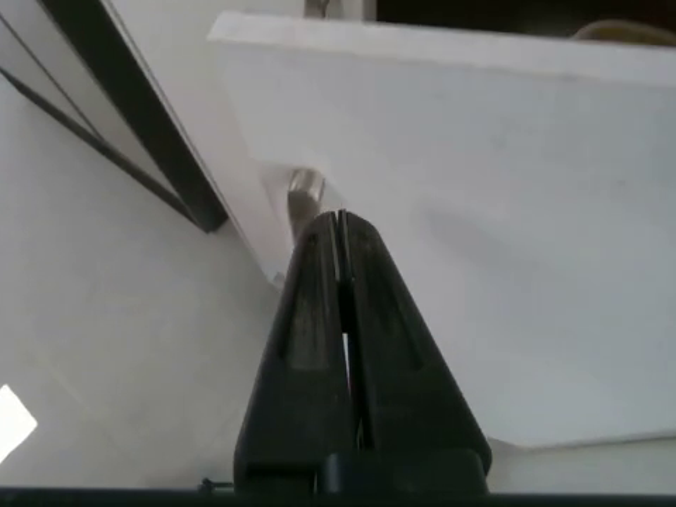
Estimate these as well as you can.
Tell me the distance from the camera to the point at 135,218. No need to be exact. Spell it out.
one hundred two centimetres
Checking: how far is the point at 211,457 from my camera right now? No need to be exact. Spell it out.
seventy-nine centimetres
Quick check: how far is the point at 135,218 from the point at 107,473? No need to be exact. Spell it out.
fifty-three centimetres
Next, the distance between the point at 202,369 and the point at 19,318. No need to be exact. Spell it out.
forty-five centimetres
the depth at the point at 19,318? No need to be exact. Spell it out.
ninety-five centimetres
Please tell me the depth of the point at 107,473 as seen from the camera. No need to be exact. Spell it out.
eighty centimetres
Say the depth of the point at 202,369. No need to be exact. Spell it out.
eighty-five centimetres
